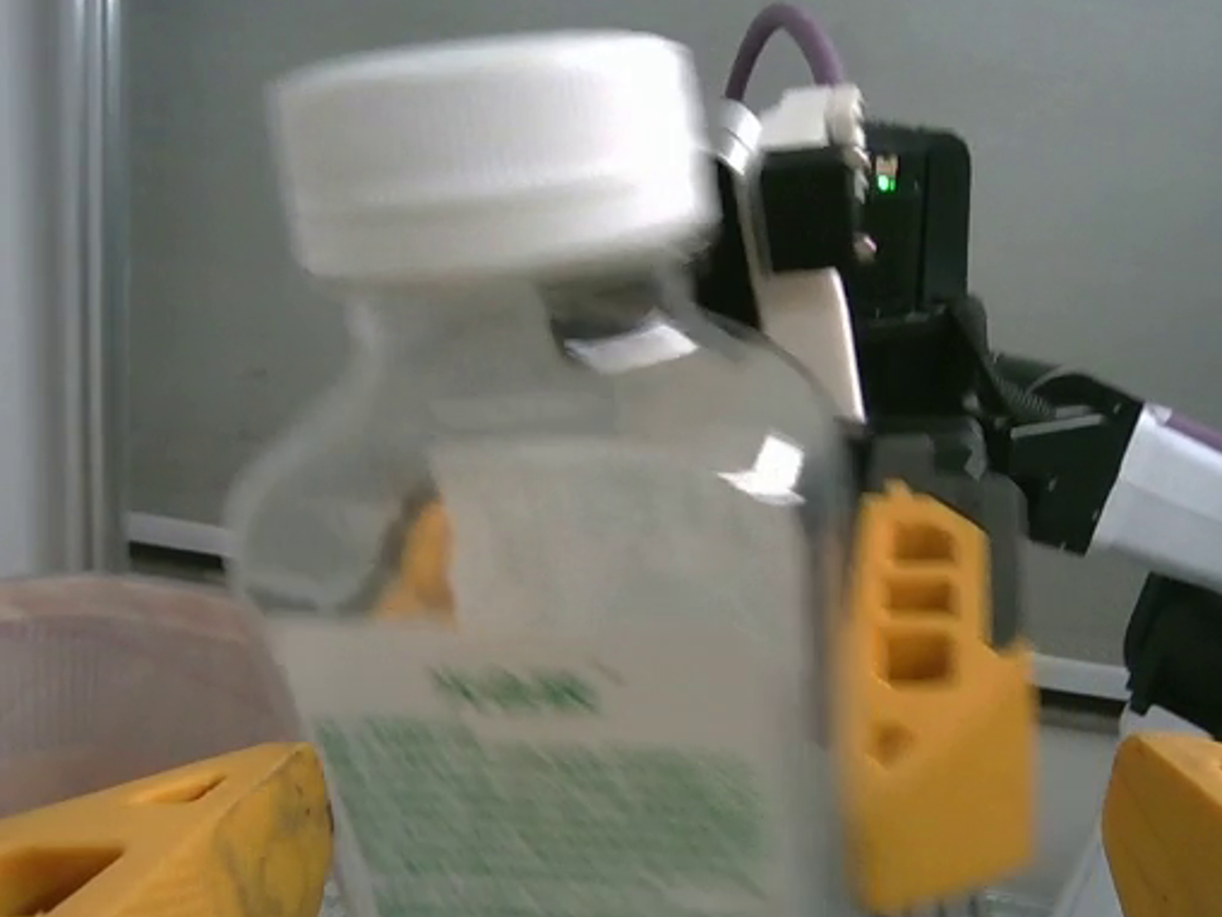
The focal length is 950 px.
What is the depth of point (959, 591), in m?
0.142
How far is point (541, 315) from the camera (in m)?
0.087
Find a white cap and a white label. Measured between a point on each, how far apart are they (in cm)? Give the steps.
White cap: at (524, 152), depth ≈ 8.0 cm
White label: at (567, 812), depth ≈ 9.4 cm
Offset in the image plane ≈ 6.2 cm
Depth offset = 9.4 - 8.0 = 1.4 cm
Distance = √(offset in the image plane² + depth offset²) = √(6.2² + 1.4²) = 6.4 cm
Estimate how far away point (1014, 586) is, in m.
0.142
